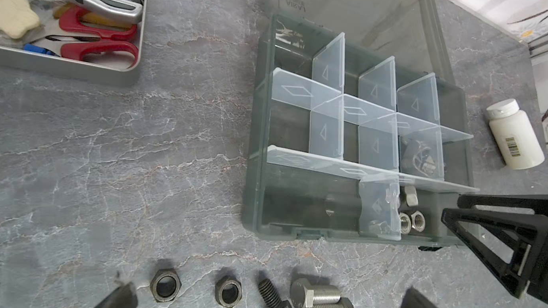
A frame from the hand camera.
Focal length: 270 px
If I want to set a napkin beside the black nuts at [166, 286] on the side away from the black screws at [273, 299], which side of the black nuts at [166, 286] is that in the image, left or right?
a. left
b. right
a. left
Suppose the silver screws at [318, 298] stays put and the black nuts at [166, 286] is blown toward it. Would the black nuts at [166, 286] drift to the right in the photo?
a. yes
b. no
a. yes
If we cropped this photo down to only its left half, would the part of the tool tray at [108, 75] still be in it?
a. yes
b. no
a. yes
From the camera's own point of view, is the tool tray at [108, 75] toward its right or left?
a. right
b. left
b. left
